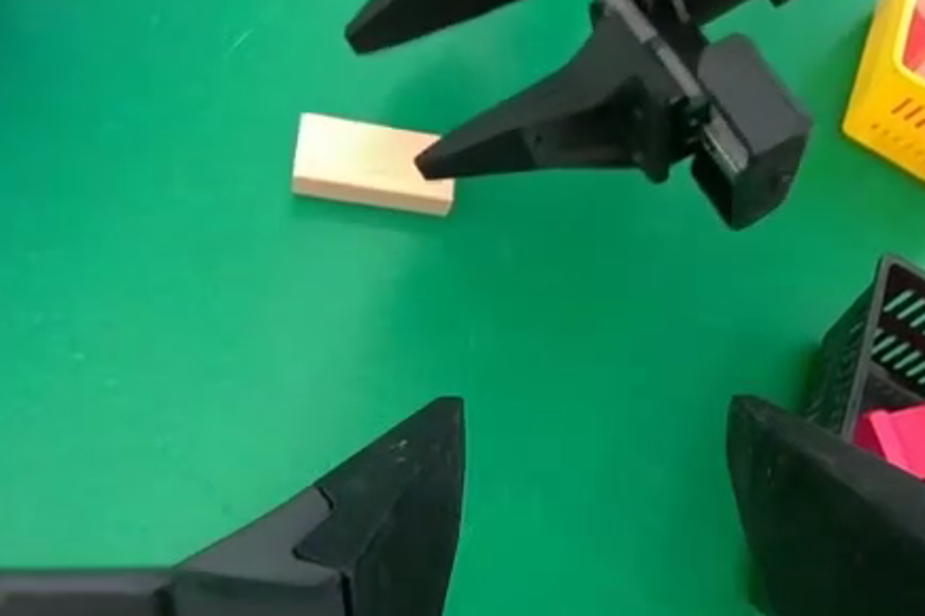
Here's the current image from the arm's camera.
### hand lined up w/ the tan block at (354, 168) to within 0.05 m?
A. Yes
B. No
B. No

